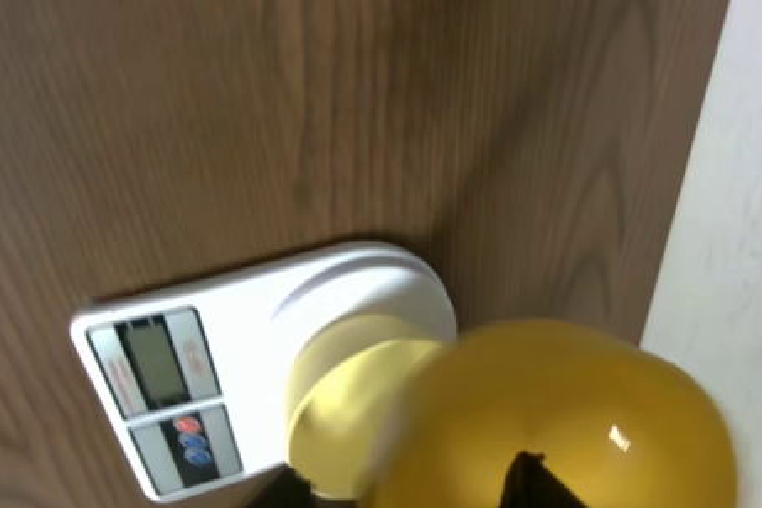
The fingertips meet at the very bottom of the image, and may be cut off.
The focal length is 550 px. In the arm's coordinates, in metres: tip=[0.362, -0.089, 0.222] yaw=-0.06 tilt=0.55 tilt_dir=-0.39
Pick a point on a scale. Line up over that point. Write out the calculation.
Scale: pixel (190, 347)
Going straight down, the gripper lands at: (161, 125)
Offset right in the image ≈ -0.015 m (measured parallel to the ground, though from here the point appears right of the landing spot)
Offset up in the image ≈ -0.115 m
Image right, in the arm's axes = (cos(yaw), sin(yaw)) = (cos(-0.06), sin(-0.06)) = (0.998, -0.060)
Image up, in the arm's axes = (-sin(yaw), cos(yaw)) = (0.060, 0.998)
Move = offset right * image right + offset up * image up = -0.015 * (0.998, -0.060) + (-0.115) * (0.060, 0.998) = (-0.022, -0.114) m
New position = tip + move = (0.362, -0.089) + (-0.022, -0.114) = (0.340, -0.203) m
Length of the move = sqrt((-0.022)^2 + (-0.114)^2) = 0.116 m
Lined up before moving (within 0.02 m)? 0.116 >= 0.02, so no
